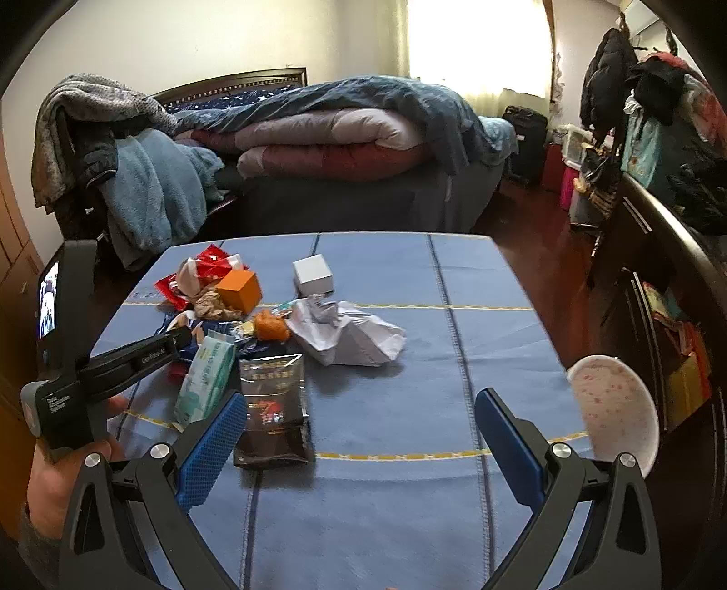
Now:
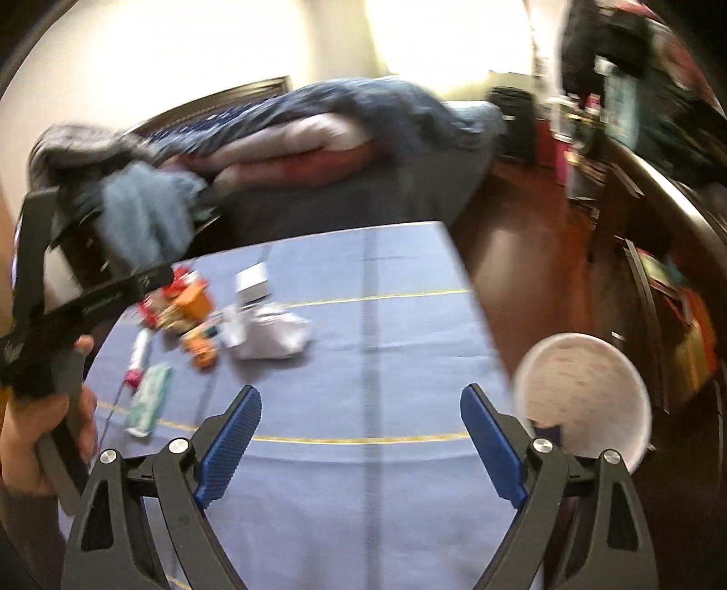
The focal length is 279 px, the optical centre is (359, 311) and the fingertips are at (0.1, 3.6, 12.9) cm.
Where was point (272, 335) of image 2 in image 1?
[367, 339]
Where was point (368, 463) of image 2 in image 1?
[479, 475]
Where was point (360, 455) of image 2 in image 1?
[473, 467]
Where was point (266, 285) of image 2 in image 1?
[331, 280]
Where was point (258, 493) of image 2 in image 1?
[366, 521]
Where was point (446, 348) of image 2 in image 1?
[528, 363]
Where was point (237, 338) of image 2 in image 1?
[323, 341]
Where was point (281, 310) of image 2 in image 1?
[360, 311]
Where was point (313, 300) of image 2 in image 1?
[387, 303]
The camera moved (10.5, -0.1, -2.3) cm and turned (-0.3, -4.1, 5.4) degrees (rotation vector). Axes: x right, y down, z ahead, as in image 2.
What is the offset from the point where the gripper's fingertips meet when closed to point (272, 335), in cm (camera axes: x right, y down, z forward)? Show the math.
In image 1: (367, 339)
Lens distortion: small
Corrected for the turn = (367, 339) rotated by (0.3, 4.1, -5.4) degrees = (390, 336)
Shift in x = 390 - 272 = 118 px
Pixels from centre = 390 - 359 = 31 px
Depth = (focal length * move right - pixels from centre * move ahead) / shift = (279 * 10.5 - 31 * (-2.3)) / 118 = (2929.5 - (-71.3)) / 118 = 3000.8 / 118 = 25.4 cm
Right of the camera ≈ -8.2 cm
Down from the camera ≈ 2.3 cm
From the fingertips = (right, down, depth) - fingertips = (-8.2, 2.3, 25.4) - (0.1, 3.6, 12.9) = (-8.3, -1.3, 12.5) cm
If I closed now, would that point be between the fingertips? no
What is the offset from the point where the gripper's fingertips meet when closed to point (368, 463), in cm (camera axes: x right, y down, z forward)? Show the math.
In image 1: (479, 475)
Lens distortion: too large to triangulate
Depth ≈ 18.0 cm
Right of the camera ≈ 0.6 cm
Down from the camera ≈ 11.0 cm
From the fingertips = (right, down, depth) - fingertips = (0.6, 11.0, 18.0) - (0.1, 3.6, 12.9) = (0.5, 7.4, 5.1) cm
If I closed now, would that point be between the fingertips? no
